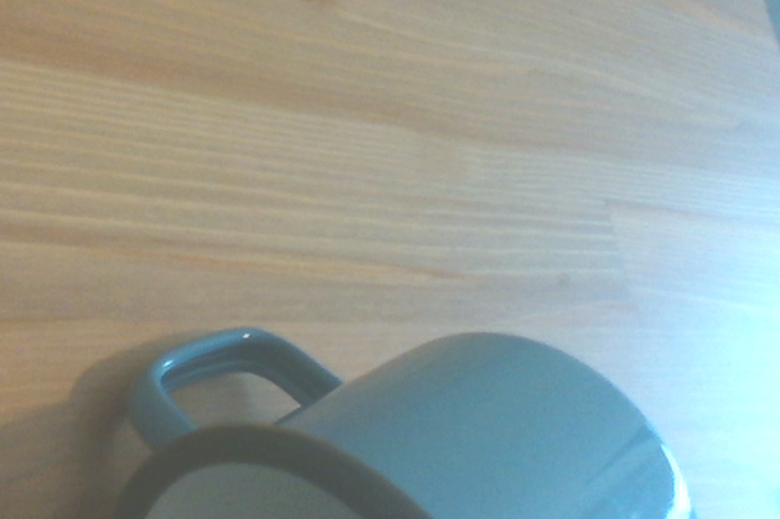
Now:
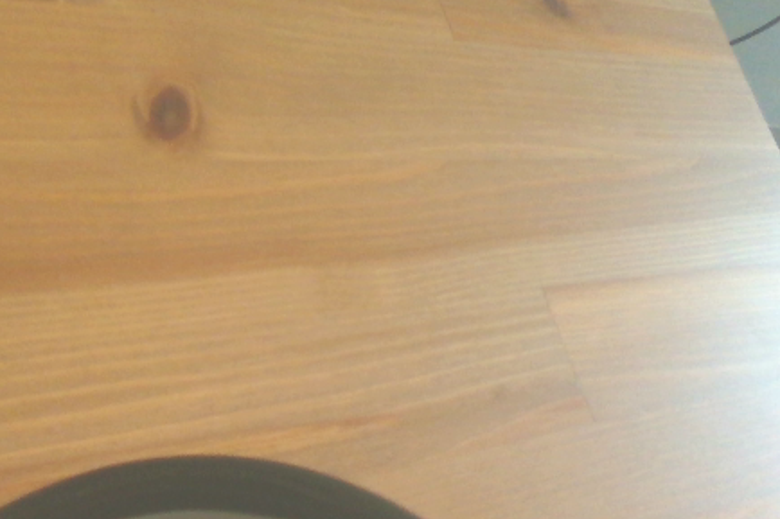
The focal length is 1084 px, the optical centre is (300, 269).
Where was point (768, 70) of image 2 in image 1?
hidden
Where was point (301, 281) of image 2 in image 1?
[404, 141]
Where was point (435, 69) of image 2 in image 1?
out of view
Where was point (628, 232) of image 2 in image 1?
[678, 170]
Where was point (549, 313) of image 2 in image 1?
[608, 223]
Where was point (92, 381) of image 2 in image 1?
[226, 181]
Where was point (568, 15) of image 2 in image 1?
out of view
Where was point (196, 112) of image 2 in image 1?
out of view
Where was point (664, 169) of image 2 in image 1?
[712, 124]
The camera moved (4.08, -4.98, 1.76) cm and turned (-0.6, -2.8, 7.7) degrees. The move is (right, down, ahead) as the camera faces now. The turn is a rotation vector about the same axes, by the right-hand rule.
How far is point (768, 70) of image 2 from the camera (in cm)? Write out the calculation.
Same point in image 1: hidden, so can't triangulate
Estimated depth ≈ 147.7 cm
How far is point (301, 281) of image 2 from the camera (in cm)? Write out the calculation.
Same point in image 1: (404, 141)
Lens distortion: small
With the camera's turn undone = (404, 141) rotated by (0.6, 2.8, -7.7) degrees = (439, 112)
Shift in y = 112 − 281 = -169 px
Pixels from centre = 112 − 269 = -157 px
Depth = (focal length × move down − pixels from centre × move ahead) ÷ shift = (1084 × (-4.98) − (-157) × 1.76) ÷ (-169) = (-5398.32 − (-276.32)) ÷ (-169) = -5122 ÷ (-169) = 30.3 cm
